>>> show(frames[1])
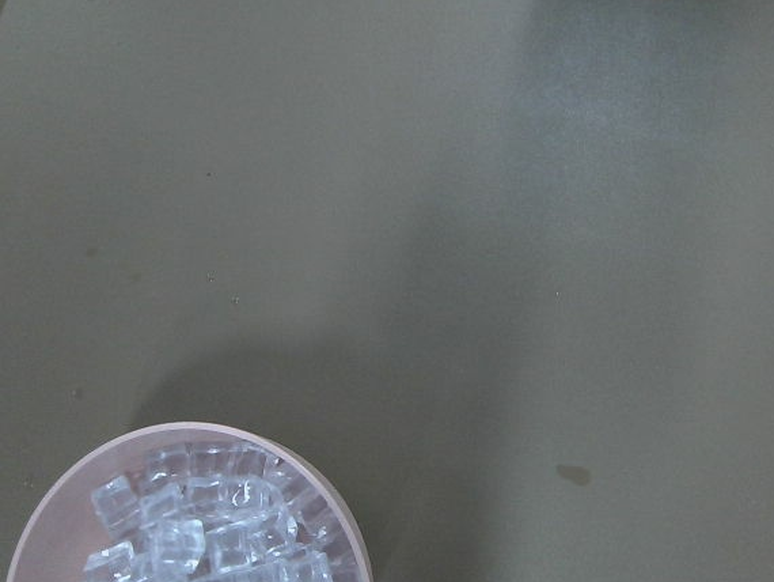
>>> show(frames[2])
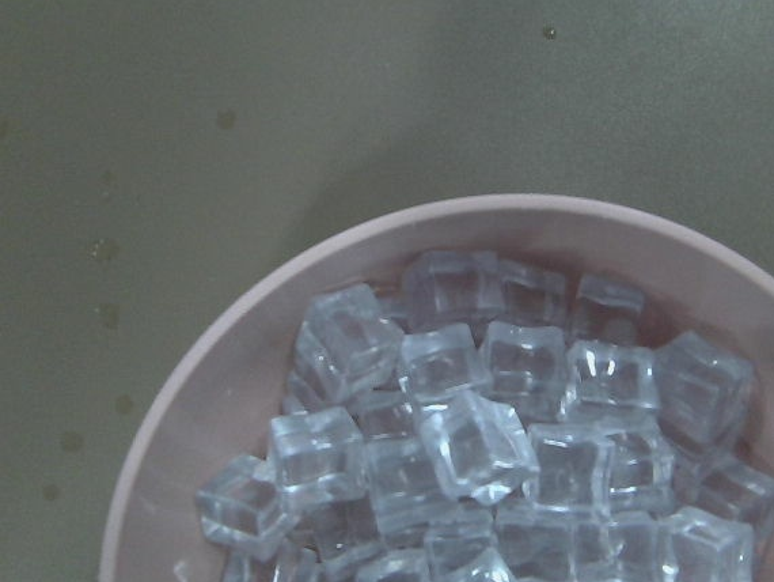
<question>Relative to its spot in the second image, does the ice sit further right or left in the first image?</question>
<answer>Left</answer>
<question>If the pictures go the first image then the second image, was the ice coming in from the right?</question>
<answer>No</answer>
